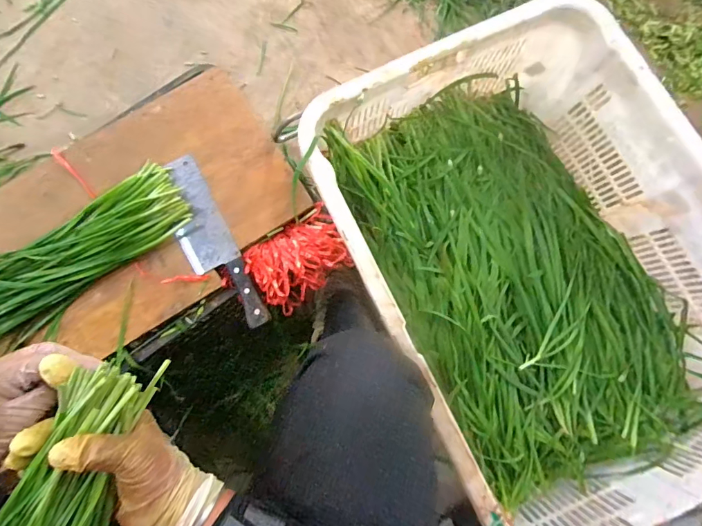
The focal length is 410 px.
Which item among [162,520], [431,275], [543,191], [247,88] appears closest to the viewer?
[162,520]

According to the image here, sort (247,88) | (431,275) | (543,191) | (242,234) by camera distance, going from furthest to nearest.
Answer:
(247,88) > (543,191) > (431,275) > (242,234)

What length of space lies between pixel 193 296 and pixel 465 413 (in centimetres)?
41.9

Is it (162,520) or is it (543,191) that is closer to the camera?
(162,520)

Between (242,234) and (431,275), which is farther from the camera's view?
(431,275)

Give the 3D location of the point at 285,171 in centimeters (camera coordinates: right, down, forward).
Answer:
(-9.6, -13.6, 58.4)

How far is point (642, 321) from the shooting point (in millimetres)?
709

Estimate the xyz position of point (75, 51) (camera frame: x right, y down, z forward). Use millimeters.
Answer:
(-654, -502, 890)

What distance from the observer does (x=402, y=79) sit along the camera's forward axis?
562mm

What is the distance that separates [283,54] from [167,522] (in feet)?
2.994

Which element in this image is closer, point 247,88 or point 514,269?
point 514,269

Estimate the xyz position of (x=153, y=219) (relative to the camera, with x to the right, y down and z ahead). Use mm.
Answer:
(-272, -62, 541)

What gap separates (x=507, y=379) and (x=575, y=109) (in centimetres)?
44.8

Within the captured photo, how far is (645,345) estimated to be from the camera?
701mm

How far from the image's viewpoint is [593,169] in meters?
0.716

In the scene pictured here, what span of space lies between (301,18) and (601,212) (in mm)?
767

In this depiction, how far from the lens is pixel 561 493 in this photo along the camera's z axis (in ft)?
2.108

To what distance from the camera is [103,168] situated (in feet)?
1.903

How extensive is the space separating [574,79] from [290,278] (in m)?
0.544

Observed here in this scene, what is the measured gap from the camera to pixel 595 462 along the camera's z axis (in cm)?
66.3

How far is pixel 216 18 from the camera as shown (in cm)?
94.9

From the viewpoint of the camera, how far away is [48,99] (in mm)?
865

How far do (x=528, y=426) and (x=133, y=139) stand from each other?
729mm
